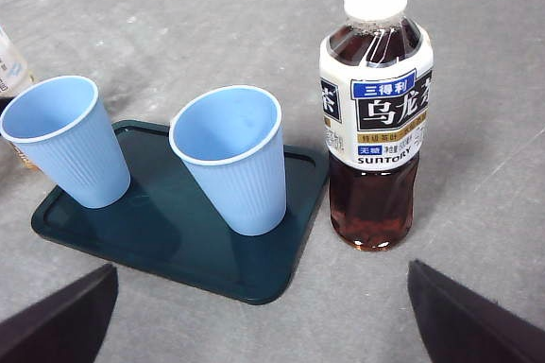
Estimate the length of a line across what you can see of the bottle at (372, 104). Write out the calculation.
Physical span: about 5.8 cm
Edge pixels: (322, 104), (427, 104)
Span in pixels = 427 - 322 = 105 px
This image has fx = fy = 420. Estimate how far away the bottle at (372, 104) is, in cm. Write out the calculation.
Depth = focal length * physical span / span in pixels = 420 * 5.8 / 105 = 23.2 cm
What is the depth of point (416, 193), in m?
0.363
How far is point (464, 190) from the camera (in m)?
0.355
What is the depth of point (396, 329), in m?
0.296
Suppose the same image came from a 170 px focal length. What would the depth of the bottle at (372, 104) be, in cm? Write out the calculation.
Depth = focal length * physical span / span in pixels = 170 * 5.8 / 105 = 9.4 cm
